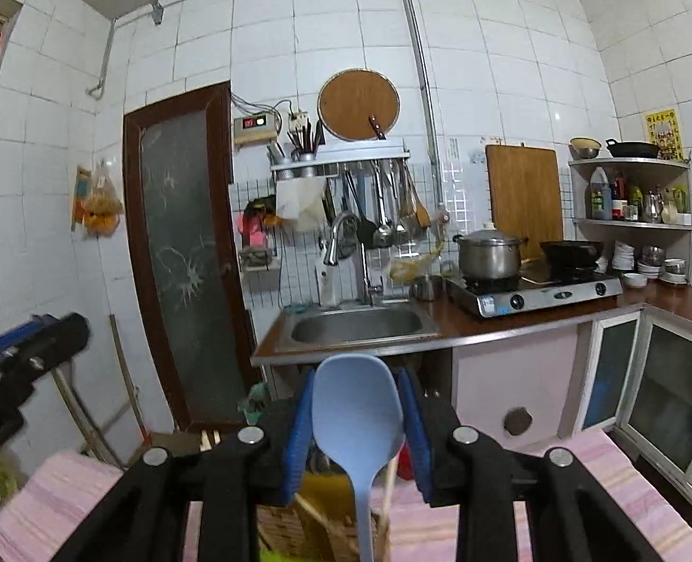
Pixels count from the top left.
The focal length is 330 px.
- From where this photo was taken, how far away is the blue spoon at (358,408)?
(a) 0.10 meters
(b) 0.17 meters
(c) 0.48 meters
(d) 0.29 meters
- a
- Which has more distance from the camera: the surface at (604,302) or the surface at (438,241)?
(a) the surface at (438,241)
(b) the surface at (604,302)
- a
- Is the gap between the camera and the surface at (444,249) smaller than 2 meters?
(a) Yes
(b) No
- a
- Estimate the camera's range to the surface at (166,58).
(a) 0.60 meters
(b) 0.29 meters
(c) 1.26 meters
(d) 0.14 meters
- c
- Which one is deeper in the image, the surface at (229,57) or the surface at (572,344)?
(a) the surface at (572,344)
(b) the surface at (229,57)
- b
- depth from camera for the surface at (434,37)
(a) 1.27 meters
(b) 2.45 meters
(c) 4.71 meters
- a
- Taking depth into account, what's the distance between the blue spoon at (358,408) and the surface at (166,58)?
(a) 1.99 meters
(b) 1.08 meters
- a
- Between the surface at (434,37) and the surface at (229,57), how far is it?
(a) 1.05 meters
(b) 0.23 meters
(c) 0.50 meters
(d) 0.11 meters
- a
